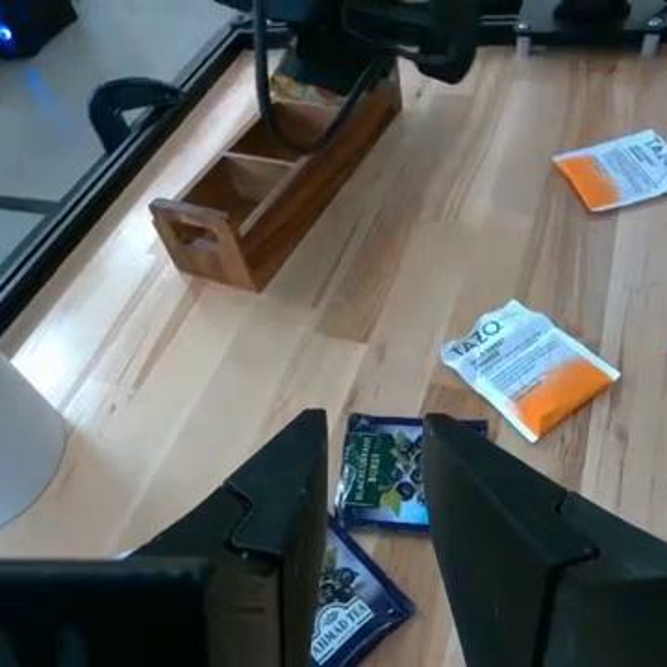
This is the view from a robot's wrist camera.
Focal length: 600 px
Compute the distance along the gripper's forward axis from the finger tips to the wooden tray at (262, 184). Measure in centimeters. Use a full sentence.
The wooden tray at (262, 184) lies ahead of the gripper tips, along the gripper axis, by 37.2 centimeters.
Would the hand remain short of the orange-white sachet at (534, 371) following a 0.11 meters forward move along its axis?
Yes.
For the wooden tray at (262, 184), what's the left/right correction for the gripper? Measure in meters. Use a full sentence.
The left-right offset of the wooden tray at (262, 184) with respect to the end effector is 0.063 meters left.
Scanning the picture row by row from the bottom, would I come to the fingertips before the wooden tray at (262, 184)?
Yes.
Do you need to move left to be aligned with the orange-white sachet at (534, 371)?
No.
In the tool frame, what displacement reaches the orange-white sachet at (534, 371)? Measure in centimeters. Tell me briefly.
Move 10.4 centimeters right, 7.6 centimeters down and 21.3 centimeters forward.
